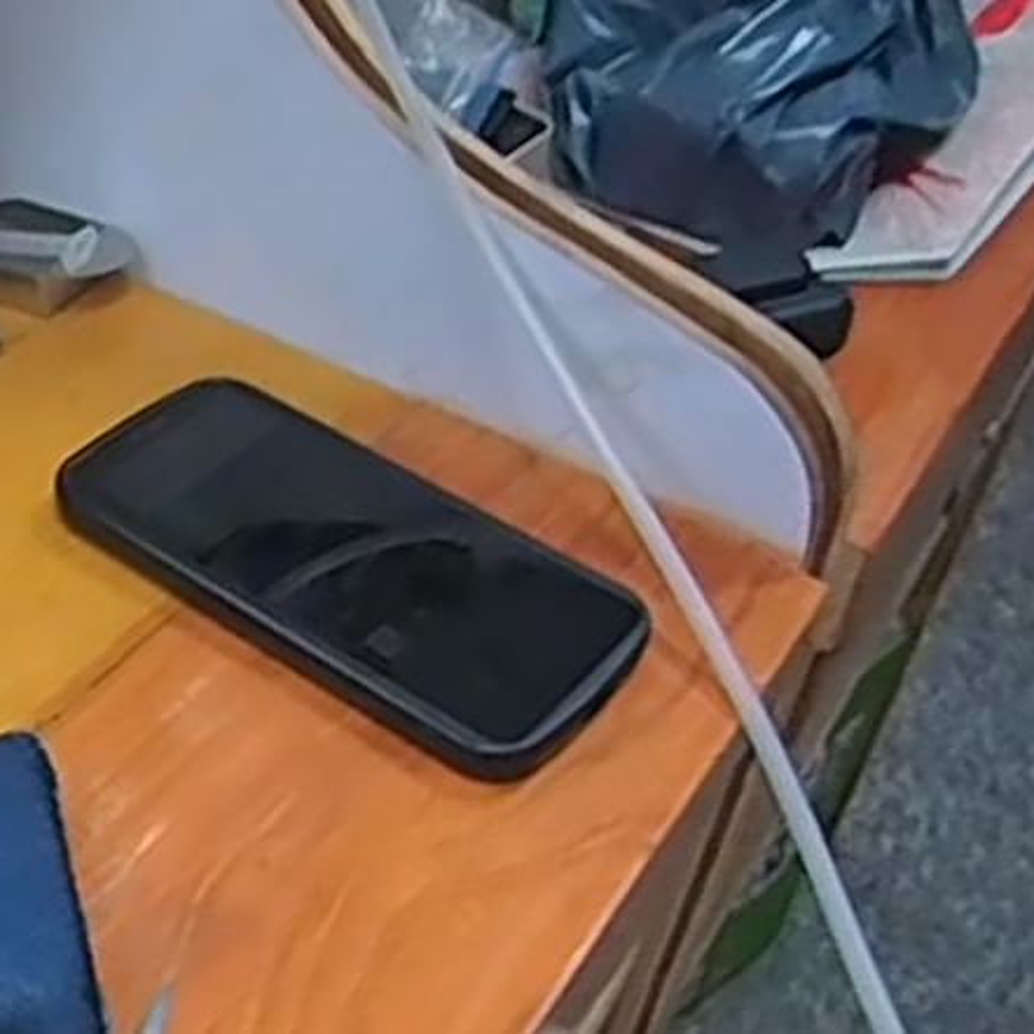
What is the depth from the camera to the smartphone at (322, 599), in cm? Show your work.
Edge pixels: (111, 426), (593, 716)
Real span across the view ≈ 15.5 cm
Apparent span = √((593 - 111)² + (716 - 426)²) = 563 px
Focal length ≈ 1650 px
Depth = focal length × real span / apparent span = 1650 × 15.5 / 563 = 45.4 cm
